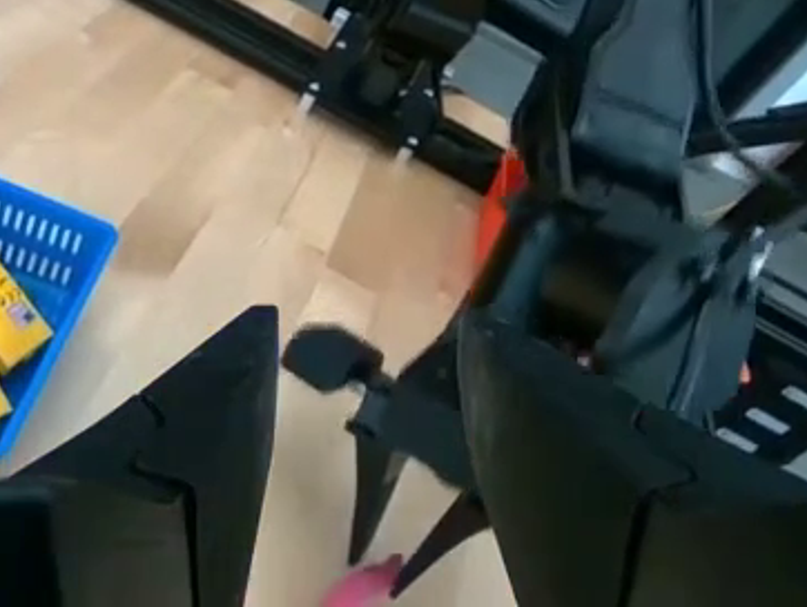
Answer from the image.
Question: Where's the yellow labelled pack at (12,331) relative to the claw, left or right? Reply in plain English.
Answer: To center on the yellow labelled pack at (12,331), the arm must translate left.

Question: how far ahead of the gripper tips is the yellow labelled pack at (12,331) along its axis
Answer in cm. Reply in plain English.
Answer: The forward distance from the fingertips along the gripper's pointing direction to the yellow labelled pack at (12,331) is 23.6 centimetres.

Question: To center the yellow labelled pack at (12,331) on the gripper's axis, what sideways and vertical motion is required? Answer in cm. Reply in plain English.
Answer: To center the yellow labelled pack at (12,331) on the tool axis, the gripper moves 16.1 centimetres left and 13.2 centimetres down.

